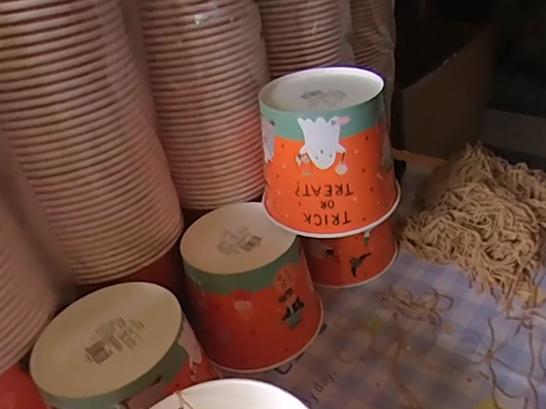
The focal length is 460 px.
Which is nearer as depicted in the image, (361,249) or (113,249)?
(113,249)

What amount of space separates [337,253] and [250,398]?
26.7cm

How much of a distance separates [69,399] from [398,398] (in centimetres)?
31.1

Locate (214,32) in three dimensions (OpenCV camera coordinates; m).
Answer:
(-0.058, -0.173, 0.467)

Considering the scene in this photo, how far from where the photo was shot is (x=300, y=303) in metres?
0.52

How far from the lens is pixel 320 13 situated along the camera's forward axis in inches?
22.55

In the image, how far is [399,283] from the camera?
24.22 inches

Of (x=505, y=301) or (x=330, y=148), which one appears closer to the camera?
(x=330, y=148)

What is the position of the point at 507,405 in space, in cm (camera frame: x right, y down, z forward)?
(23.4, 20.1, 44.6)

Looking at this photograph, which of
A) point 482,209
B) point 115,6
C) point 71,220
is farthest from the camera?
point 482,209

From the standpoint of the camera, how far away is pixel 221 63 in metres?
0.49

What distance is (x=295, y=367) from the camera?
52.3 cm

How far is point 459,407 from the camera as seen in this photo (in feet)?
1.48

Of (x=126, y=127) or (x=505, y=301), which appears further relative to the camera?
(x=505, y=301)

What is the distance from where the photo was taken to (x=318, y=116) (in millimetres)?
429

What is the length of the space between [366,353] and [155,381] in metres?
0.25

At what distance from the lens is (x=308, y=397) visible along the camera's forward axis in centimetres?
49.0

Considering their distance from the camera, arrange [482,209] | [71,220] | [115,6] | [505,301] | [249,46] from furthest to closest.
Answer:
[482,209]
[505,301]
[249,46]
[71,220]
[115,6]

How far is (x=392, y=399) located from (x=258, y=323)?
161mm

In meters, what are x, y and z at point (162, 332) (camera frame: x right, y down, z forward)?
(-0.099, 0.116, 0.420)

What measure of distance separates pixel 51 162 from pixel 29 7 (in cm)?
12.4

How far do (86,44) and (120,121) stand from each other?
2.78 inches

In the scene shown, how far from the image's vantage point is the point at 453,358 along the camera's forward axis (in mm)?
501
